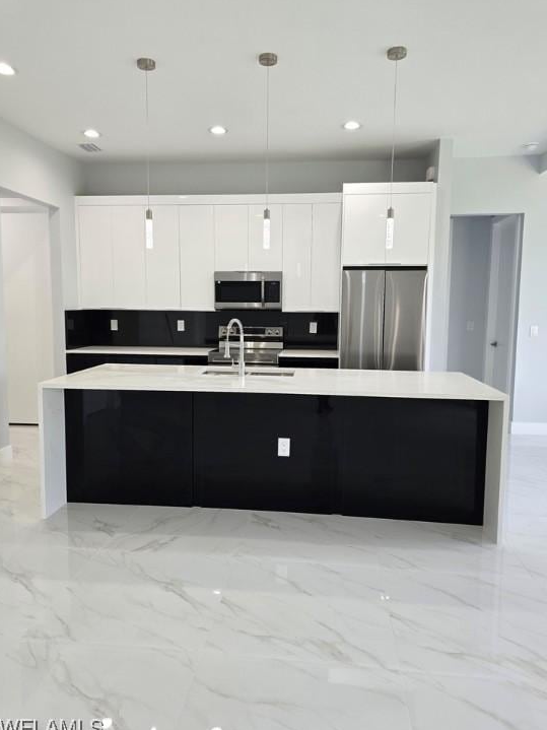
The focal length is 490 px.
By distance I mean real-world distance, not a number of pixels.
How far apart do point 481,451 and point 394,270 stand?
7.33 feet

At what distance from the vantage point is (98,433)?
128 inches

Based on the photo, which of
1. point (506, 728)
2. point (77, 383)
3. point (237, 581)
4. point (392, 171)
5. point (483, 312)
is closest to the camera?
point (506, 728)

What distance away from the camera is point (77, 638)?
1.92 meters

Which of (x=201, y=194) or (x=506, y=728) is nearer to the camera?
(x=506, y=728)

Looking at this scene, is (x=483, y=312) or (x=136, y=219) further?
(x=483, y=312)

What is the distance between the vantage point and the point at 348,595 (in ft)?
7.35

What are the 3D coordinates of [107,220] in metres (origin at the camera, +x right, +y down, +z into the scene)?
(-1.80, -1.56, 5.25)

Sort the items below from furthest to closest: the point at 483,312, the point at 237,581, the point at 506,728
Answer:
the point at 483,312, the point at 237,581, the point at 506,728

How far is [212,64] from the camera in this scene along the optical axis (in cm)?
312

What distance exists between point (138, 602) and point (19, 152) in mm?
3986

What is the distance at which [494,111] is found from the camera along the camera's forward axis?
3.85m

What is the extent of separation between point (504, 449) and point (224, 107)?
318 cm

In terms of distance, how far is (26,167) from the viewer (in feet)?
14.5

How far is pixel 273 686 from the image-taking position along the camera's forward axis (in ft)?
5.58

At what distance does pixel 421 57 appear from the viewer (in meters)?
3.01

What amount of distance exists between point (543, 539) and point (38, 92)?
14.8 feet

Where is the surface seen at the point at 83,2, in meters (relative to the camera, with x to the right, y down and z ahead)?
(-0.97, -1.85, 2.48)

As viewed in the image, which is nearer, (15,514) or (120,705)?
(120,705)

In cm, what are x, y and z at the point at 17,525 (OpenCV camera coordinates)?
(-154, 96, 294)

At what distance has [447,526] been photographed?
2993mm

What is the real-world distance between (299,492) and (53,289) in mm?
3556

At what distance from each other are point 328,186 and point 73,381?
3.59 m
